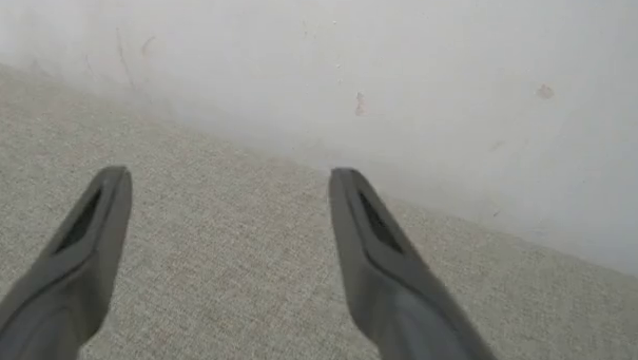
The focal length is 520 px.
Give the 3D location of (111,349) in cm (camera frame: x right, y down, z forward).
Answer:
(-8.0, 6.6, 19.9)

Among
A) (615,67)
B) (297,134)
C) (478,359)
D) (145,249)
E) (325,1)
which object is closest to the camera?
(478,359)

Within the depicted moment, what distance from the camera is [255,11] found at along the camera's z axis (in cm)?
41.6

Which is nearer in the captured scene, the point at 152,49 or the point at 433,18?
the point at 433,18

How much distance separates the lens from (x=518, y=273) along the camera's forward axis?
276 millimetres

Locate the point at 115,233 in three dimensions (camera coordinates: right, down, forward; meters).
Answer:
(-0.037, 0.010, 0.092)

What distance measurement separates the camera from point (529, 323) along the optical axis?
0.813 ft

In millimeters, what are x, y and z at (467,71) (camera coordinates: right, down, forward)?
(101, -76, 373)

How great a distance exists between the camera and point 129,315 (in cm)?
21.3

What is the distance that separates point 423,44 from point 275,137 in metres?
0.165

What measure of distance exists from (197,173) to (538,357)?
19.2 cm

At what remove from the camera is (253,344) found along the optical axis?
0.213 meters

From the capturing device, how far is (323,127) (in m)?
0.450

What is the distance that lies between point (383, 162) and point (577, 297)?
0.656 ft

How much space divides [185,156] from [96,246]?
0.245 m

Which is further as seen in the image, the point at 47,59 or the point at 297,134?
the point at 47,59

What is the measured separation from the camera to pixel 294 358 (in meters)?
0.211

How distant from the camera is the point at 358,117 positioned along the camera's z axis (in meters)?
0.431

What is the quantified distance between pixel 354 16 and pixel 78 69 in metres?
0.343

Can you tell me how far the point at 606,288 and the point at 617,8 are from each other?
0.158 meters

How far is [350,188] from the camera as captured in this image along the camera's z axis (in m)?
0.101

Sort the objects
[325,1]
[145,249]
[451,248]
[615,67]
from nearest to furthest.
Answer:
[145,249], [451,248], [615,67], [325,1]

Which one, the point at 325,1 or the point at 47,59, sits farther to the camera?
the point at 47,59
